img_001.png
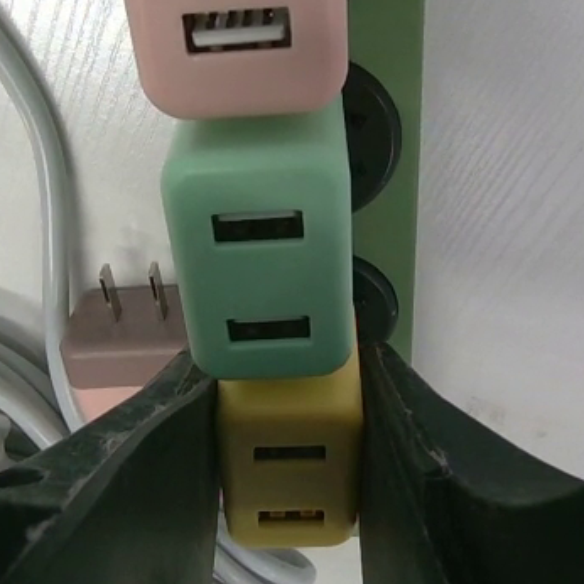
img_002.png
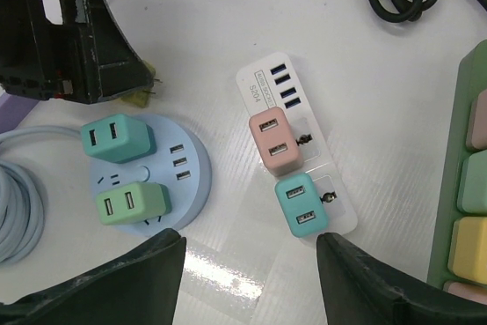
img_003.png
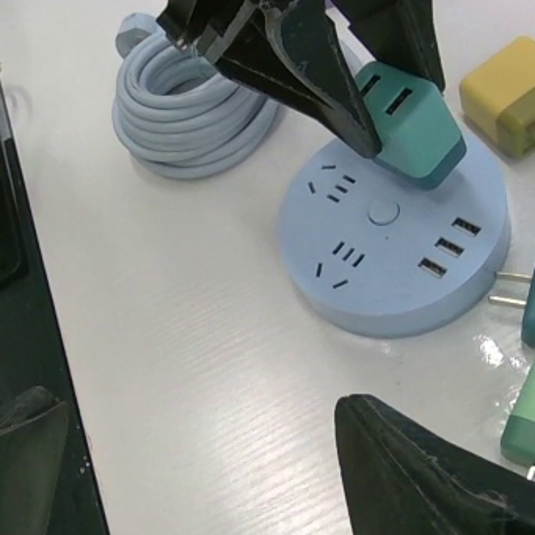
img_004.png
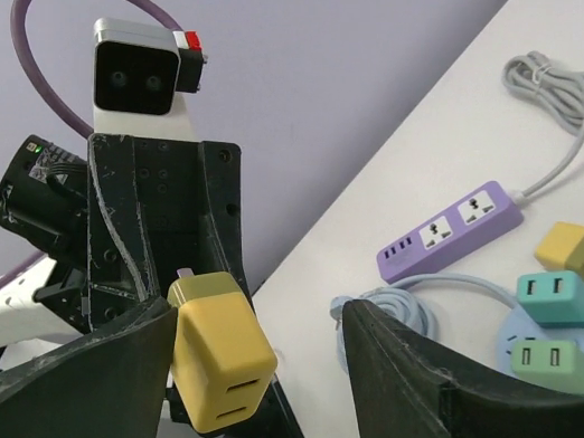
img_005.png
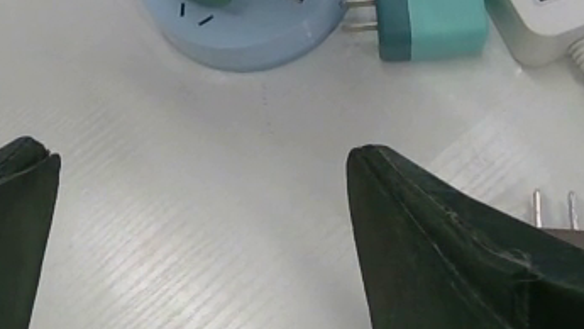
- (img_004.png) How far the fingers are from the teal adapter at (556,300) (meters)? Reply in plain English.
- Estimated at 0.261 meters.
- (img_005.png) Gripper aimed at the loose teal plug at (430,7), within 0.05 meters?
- No.
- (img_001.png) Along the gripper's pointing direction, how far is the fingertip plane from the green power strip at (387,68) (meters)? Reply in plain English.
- Roughly 0.031 meters.
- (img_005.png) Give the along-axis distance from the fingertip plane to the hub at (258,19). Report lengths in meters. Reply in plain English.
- Close to 0.132 meters.
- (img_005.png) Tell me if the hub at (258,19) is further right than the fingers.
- Yes.
